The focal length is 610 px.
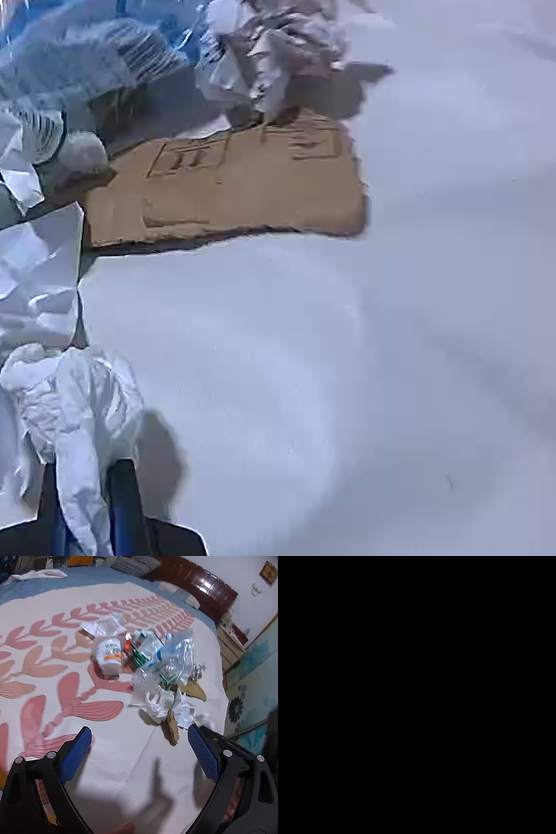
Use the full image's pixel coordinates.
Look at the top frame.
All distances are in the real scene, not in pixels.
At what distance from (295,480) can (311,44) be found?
0.143m

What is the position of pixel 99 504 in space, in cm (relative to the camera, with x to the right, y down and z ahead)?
(-3.0, 4.0, 9.7)

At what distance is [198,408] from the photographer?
0.457ft

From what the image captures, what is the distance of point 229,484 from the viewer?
128mm

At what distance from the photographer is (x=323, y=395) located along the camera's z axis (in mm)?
139

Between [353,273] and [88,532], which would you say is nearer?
[88,532]

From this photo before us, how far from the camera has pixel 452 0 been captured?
0.813 feet

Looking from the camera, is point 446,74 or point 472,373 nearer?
point 472,373

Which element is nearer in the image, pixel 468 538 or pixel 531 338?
pixel 468 538

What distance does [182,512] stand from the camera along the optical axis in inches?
4.89

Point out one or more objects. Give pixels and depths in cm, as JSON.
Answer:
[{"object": "larger white paper", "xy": [10, 298], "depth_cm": 14.1}, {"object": "white tissue", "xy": [79, 416], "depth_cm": 10.7}, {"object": "crumpled grey-white paper ball", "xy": [280, 42], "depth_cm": 19.6}]

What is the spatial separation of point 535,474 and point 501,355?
0.030m

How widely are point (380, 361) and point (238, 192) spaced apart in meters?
0.063

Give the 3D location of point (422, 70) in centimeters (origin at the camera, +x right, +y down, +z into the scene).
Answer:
(5.8, -7.7, 21.6)

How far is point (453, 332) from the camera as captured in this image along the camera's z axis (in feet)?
0.486

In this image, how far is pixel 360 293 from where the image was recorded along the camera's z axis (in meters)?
0.154

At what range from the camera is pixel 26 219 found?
16.4 cm

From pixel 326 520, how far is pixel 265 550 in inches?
0.57
